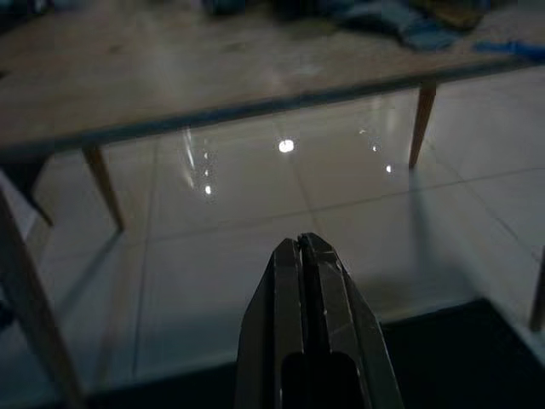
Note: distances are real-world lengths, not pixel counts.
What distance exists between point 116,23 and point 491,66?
18.22 inches

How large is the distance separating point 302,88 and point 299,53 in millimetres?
74

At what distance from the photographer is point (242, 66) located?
1.097 ft

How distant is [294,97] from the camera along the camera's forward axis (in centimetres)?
29.0

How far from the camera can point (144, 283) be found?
3.352 feet

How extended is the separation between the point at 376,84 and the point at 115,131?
22.0 centimetres

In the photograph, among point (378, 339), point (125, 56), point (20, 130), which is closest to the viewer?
point (378, 339)

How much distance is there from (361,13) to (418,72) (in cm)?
12.4

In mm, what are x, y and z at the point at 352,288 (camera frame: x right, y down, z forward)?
(17, 19, 79)

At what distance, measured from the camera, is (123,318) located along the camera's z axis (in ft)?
3.096

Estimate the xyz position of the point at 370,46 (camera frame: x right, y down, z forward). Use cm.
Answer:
(9.0, -15.1, 33.6)

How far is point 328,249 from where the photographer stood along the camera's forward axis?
3.78 inches

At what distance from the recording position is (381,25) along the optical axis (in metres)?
0.366

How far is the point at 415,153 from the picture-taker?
48.26 inches

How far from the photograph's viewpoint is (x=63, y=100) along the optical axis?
0.321 meters

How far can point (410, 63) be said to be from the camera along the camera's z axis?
12.02 inches

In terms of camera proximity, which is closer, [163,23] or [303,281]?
[303,281]

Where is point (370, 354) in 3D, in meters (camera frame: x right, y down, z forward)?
(0.017, 0.028, 0.065)

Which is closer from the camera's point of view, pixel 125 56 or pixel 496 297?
pixel 125 56

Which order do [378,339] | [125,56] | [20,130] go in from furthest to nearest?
[125,56], [20,130], [378,339]

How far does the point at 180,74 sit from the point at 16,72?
204mm

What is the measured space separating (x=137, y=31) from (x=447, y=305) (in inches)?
35.41

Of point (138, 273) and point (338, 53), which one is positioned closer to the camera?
point (338, 53)
